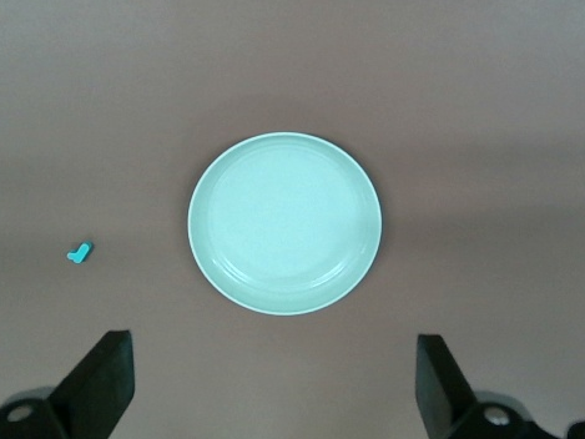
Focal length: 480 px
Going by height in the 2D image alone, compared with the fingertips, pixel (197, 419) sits lower.
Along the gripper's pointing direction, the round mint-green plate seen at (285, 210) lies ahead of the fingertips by 13.6 inches.
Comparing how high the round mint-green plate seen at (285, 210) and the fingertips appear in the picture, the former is higher.
